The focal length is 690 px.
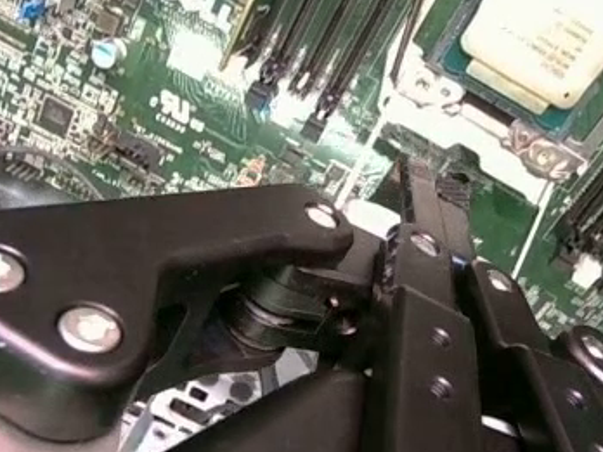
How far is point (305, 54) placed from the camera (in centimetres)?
22.3

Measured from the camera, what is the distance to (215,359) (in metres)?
0.106

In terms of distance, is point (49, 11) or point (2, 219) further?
point (49, 11)

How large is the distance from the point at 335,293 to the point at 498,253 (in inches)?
5.83

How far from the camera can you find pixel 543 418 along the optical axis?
8.7 cm

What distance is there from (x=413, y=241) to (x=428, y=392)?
0.161 feet

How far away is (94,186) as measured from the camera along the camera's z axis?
0.268 meters

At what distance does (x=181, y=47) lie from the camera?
235mm

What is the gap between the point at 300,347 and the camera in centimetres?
11.3

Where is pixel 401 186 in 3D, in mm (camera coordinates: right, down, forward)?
(23, -9, 154)

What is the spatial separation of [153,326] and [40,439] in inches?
0.61

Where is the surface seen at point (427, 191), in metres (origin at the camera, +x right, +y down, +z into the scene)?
(0.028, -0.008, 0.151)

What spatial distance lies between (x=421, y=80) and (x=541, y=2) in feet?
0.141

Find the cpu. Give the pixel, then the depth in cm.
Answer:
(564, 16), 19.7 cm

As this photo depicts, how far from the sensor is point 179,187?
261 millimetres

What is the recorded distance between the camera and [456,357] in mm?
89

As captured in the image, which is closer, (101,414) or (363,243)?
(101,414)

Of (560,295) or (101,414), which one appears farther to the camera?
(560,295)
